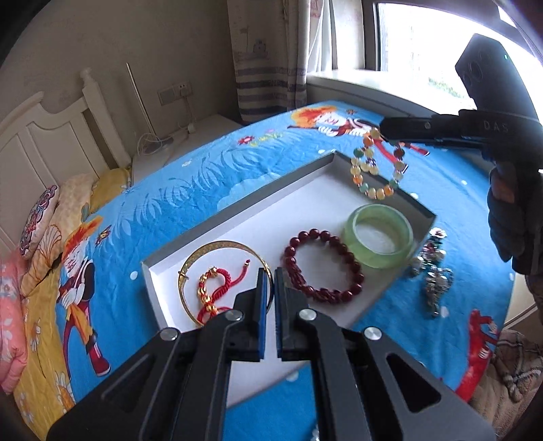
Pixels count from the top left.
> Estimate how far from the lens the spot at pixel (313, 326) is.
About 7.2 centimetres.
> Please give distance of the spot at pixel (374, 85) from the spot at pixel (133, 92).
About 100.6 centimetres.
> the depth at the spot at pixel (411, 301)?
About 16.0 centimetres.
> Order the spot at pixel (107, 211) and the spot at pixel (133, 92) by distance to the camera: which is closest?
The spot at pixel (107, 211).
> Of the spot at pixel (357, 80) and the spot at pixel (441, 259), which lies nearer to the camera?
The spot at pixel (441, 259).
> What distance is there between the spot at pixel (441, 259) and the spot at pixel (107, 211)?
About 53.9 centimetres.
